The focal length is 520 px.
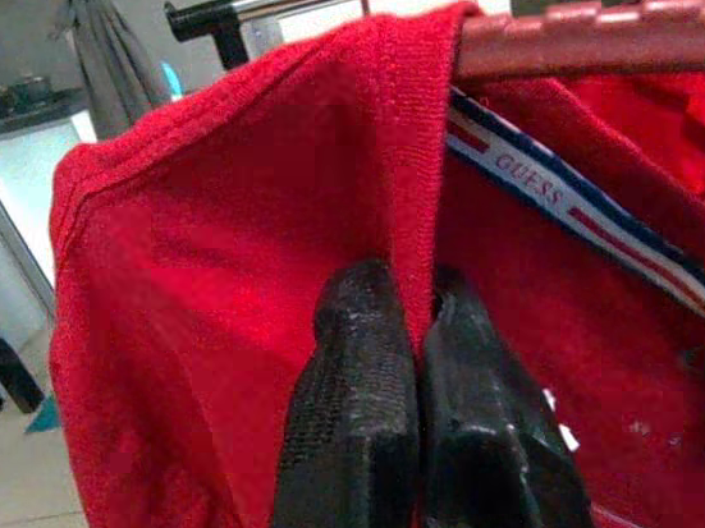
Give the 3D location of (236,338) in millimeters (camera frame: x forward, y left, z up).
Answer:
(112, 25, -16)

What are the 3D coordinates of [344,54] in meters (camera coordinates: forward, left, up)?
(0.076, 0.001, 0.031)

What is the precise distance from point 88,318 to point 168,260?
0.036 m

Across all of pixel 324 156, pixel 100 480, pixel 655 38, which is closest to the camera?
pixel 655 38

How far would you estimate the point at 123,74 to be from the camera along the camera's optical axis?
1.098m

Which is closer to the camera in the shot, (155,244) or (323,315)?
(323,315)

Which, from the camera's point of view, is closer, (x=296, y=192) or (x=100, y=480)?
(x=296, y=192)

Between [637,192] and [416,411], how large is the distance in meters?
0.058

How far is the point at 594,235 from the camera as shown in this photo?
97mm

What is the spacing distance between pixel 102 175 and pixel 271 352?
0.051 meters

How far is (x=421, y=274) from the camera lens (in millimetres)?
75

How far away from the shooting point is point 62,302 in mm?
130

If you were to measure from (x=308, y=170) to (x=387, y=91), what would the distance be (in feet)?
0.082

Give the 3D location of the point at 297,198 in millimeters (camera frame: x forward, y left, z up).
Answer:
(99, 10, 12)

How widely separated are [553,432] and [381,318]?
0.083 feet

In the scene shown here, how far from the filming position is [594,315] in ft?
0.354

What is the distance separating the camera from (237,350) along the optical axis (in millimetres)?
113

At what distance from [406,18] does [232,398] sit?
8.7 cm

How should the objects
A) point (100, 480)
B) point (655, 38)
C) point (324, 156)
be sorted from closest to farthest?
point (655, 38) < point (324, 156) < point (100, 480)

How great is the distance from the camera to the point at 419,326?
73 mm

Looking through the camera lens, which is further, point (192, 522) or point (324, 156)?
point (192, 522)

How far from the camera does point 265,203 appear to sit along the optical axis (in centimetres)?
10.1

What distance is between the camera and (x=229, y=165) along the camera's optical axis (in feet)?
0.311
